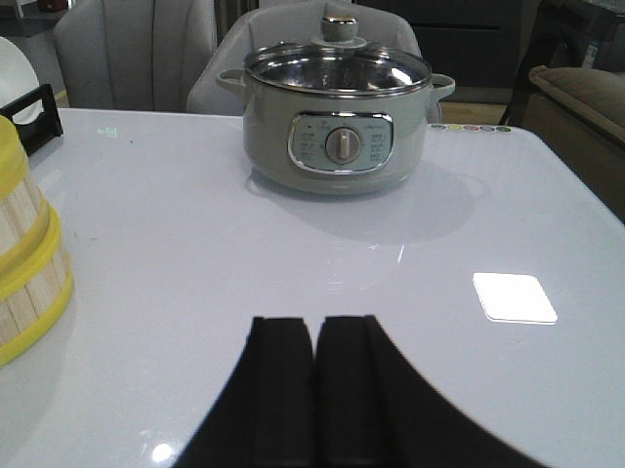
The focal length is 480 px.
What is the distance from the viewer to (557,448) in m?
0.328

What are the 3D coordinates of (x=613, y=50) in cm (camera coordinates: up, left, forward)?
(57.1, -100.6, 160.1)

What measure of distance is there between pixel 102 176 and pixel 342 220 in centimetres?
32.6

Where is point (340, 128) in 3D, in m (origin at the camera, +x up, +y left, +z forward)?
(0.104, -0.034, 0.530)

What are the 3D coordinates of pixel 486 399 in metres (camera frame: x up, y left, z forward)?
(-0.130, -0.130, 0.356)

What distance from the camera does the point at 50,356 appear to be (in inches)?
15.01

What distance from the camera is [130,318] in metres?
0.419

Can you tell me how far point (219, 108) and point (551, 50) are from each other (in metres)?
1.573

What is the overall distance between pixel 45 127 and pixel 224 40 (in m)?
0.392

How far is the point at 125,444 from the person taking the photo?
0.321 m

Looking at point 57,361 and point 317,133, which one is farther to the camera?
point 317,133

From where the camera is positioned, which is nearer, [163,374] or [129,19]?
[163,374]

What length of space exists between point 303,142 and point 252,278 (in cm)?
17.1

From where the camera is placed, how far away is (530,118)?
1.594m

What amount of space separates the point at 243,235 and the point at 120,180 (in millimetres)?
212

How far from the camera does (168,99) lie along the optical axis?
1.482 m

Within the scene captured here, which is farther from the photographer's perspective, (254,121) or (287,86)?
(254,121)

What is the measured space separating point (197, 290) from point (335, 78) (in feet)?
1.015

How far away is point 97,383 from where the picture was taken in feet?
1.182

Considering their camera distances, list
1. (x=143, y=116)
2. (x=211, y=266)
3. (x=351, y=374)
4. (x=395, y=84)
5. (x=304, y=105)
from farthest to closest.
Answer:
1. (x=143, y=116)
2. (x=395, y=84)
3. (x=304, y=105)
4. (x=211, y=266)
5. (x=351, y=374)

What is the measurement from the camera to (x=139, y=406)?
345mm

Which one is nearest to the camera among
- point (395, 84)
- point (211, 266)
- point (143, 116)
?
point (211, 266)

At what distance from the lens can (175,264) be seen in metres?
0.485
